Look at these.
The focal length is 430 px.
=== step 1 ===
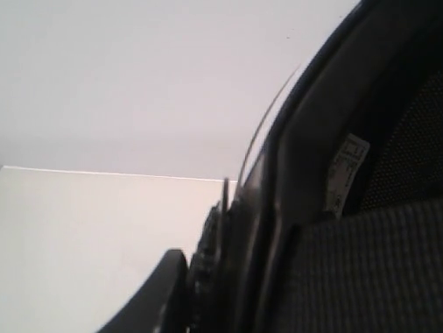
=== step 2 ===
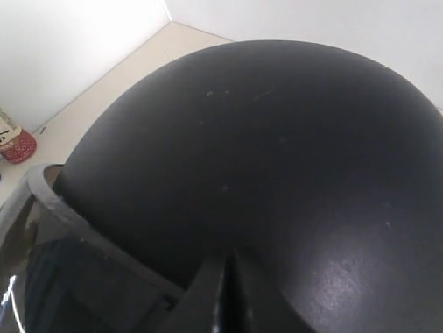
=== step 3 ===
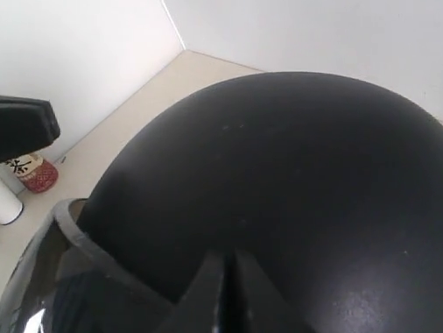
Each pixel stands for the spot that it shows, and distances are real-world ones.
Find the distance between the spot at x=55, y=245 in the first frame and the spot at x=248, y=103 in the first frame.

77.8 cm.

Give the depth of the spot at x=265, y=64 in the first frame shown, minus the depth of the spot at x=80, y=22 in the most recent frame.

-24.4 cm.

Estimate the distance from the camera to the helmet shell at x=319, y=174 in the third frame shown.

15.0 cm.

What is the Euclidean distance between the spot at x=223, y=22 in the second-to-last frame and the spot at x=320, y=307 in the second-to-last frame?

83.9 cm.

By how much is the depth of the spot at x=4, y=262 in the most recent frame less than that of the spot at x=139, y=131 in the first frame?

16.6 cm.

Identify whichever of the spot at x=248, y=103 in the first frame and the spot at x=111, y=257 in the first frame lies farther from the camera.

The spot at x=111, y=257 in the first frame.

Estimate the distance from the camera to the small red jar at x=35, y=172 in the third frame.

87.3 cm.

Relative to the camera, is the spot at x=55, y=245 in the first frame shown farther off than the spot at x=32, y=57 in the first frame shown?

Yes.

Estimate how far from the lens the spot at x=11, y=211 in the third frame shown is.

86.3 cm.

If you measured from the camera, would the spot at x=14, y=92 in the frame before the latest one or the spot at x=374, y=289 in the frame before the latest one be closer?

The spot at x=374, y=289 in the frame before the latest one.

